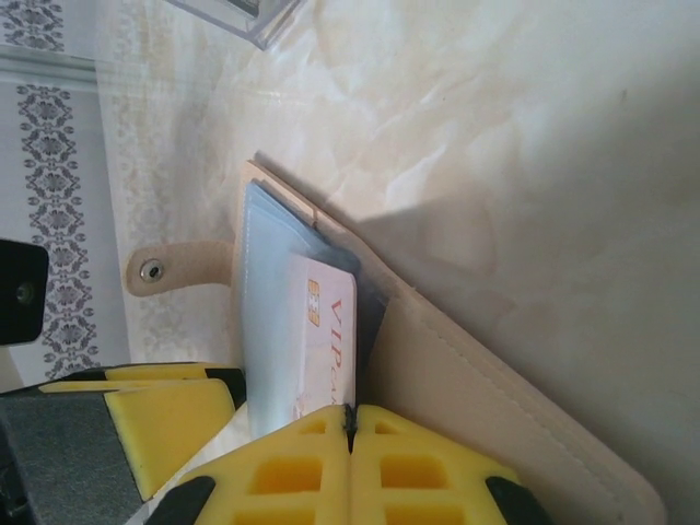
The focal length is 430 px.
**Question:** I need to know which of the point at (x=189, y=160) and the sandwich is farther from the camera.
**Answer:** Not in this picture

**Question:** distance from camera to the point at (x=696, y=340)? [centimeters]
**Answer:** 5.6

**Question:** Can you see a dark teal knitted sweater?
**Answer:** No

